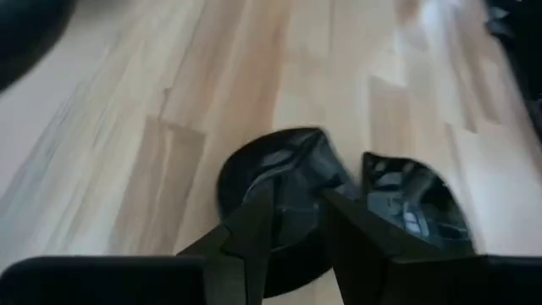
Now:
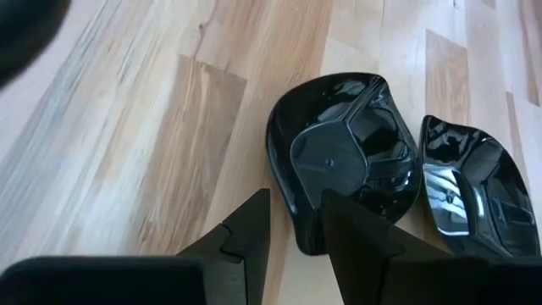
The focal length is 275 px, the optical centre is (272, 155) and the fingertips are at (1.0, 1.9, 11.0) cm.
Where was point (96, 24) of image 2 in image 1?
[73, 97]
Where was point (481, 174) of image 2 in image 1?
[416, 200]
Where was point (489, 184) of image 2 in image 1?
[425, 208]
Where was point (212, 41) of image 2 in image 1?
[176, 103]
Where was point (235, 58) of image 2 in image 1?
[196, 115]
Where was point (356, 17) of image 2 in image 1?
[304, 70]
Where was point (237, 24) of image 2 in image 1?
[197, 87]
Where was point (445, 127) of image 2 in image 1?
[381, 162]
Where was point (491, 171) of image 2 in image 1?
[424, 197]
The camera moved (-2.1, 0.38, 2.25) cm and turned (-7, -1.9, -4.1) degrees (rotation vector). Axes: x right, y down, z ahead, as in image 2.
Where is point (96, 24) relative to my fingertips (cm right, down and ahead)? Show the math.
In image 1: (73, 97)
Lens distortion: small
With the camera's turn undone = (73, 97) rotated by (7, 1.9, 4.1) degrees = (85, 48)
Disparity in y = 48 - 24 = 24 px
Pixels from centre = 48 - 155 = -107 px
Depth = (focal length * move down - pixels from centre * move ahead) / disparity = (275 * 0.38 - (-107) * 2.25) / 24 = (104.5 - (-240.75)) / 24 = 345.25 / 24 = 14.4 cm
Right of the camera = (x - centre x) * depth / focal length = (96 - 272) * 14.4 / 275 = -9.2 cm
Down from the camera = (y - centre y) * depth / focal length = (24 - 155) * 14.4 / 275 = -6.9 cm
Offset = (right, down, depth) - fingertips = (-9.2, -6.9, 14.4) - (1.0, 1.9, 11.0) = (-10.2, -8.8, 3.4) cm
If I closed now, would that point be between the fingertips? no
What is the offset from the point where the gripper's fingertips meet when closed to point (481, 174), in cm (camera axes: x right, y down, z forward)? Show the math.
In image 1: (416, 200)
Lens distortion: small
With the camera's turn undone = (416, 200) rotated by (7, 1.9, 4.1) degrees = (423, 177)
Disparity in x = 423 - 481 = -58 px
Pixels from centre = 423 - 272 = 151 px
Depth = (focal length * move right - pixels from centre * move ahead) / disparity = (275 * (-2.1) - 151 * 2.25) / (-58) = (-577.5 - 339.75) / (-58) = -917.25 / (-58) = 15.8 cm
Right of the camera = (x - centre x) * depth / focal length = (481 - 272) * 15.8 / 275 = 12.0 cm
Down from the camera = (y - centre y) * depth / focal length = (174 - 155) * 15.8 / 275 = 1.1 cm
Offset = (right, down, depth) - fingertips = (12.0, 1.1, 15.8) - (1.0, 1.9, 11.0) = (11.0, -0.8, 4.8) cm
If I closed now, would that point be between the fingertips? no
